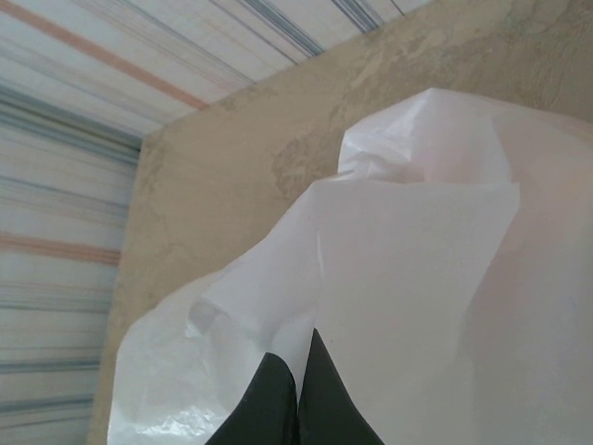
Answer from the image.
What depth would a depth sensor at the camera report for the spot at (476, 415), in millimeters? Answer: The distance between the lens and the spot at (476, 415) is 289 mm.
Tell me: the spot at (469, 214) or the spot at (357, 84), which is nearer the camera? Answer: Between the spot at (469, 214) and the spot at (357, 84), the one closer to the camera is the spot at (469, 214).
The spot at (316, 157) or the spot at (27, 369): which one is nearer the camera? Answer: Of the spot at (316, 157) and the spot at (27, 369), the shallower in depth is the spot at (316, 157).
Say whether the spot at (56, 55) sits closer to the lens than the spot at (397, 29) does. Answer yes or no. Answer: no
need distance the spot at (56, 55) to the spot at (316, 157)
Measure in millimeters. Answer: The distance of the spot at (56, 55) from the spot at (316, 157) is about 439 mm.
